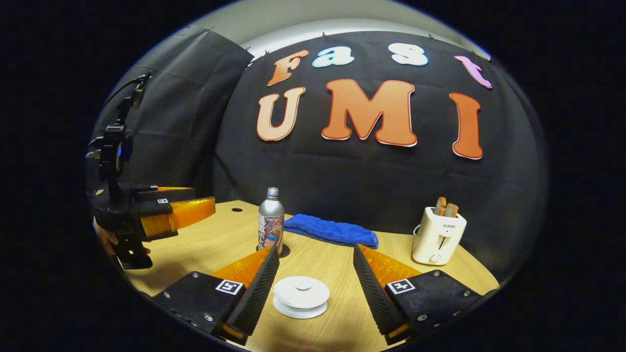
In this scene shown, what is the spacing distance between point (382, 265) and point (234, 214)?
67.4 cm

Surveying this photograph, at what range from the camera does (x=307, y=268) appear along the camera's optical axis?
31.7cm

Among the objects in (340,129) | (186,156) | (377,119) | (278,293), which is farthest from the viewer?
(186,156)

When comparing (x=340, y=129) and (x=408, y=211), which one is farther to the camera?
(x=340, y=129)

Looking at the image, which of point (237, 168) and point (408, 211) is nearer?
point (408, 211)

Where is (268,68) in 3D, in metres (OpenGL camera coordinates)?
(-0.355, 0.977, -0.871)

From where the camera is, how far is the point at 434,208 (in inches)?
16.36

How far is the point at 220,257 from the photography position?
0.942 feet

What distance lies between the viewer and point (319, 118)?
65.9 centimetres

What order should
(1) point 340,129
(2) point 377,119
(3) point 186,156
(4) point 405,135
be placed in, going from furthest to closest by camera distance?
(3) point 186,156, (1) point 340,129, (2) point 377,119, (4) point 405,135

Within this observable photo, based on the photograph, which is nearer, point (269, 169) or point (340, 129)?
point (340, 129)

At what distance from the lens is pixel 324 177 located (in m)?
0.66

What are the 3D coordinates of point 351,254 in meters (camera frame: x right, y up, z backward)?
(0.109, -0.248, -0.398)

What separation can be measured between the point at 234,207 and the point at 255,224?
258mm

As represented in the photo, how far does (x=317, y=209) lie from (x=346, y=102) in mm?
552

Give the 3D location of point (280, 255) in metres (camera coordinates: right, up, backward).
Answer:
(-0.091, -0.228, -0.362)

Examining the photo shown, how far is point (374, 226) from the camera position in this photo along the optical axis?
0.58 metres

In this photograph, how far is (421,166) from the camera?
0.47 m

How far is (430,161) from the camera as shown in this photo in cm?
44.7

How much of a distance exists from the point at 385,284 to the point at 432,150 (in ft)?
1.84

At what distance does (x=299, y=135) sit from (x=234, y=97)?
844 millimetres

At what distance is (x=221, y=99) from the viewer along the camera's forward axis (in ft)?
3.07

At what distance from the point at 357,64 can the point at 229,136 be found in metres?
0.97
